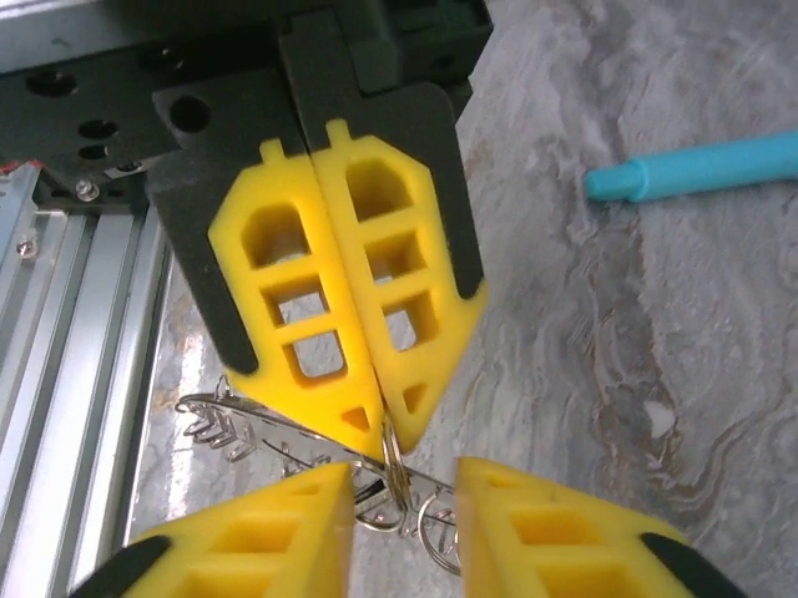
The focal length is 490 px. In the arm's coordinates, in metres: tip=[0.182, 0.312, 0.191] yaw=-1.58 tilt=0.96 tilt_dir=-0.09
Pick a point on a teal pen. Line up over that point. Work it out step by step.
Teal pen: at (698, 168)
Spot straight below the gripper: (403, 487)
Gap right in the image ~ 0.227 m
Gap up in the image ~ 0.232 m
Image right, in the arm's axes = (cos(yaw), sin(yaw)) = (cos(-1.58), sin(-1.58)) = (-0.009, -1.000)
Image up, in the arm's axes = (-sin(yaw), cos(yaw)) = (1.000, -0.009)
Move = gap right * image right + gap up * image up = 0.227 * (-0.009, -1.000) + 0.232 * (1.000, -0.009) = (0.230, -0.229) m
New position = tip + move = (0.182, 0.312) + (0.230, -0.229) = (0.412, 0.083) m
Length of the move = sqrt(0.230**2 + (-0.229)**2) = 0.325 m
Lined up before the move (within 0.02 m)? 0.325 >= 0.02, so no
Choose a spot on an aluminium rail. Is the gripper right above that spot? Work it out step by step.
Aluminium rail: at (62, 324)
Spot straight below the gripper: (403, 487)
Gap right in the image ~ -0.181 m
Gap up in the image ~ 0.114 m
Image right, in the arm's axes = (cos(yaw), sin(yaw)) = (cos(-1.58), sin(-1.58)) = (-0.009, -1.000)
Image up, in the arm's axes = (-sin(yaw), cos(yaw)) = (1.000, -0.009)
Move = gap right * image right + gap up * image up = -0.181 * (-0.009, -1.000) + 0.114 * (1.000, -0.009) = (0.116, 0.180) m
New position = tip + move = (0.182, 0.312) + (0.116, 0.180) = (0.298, 0.492) m
Length of the move = sqrt(0.116**2 + 0.180**2) = 0.214 m
Lined up (within 0.02 m)? 0.214 >= 0.02, so no
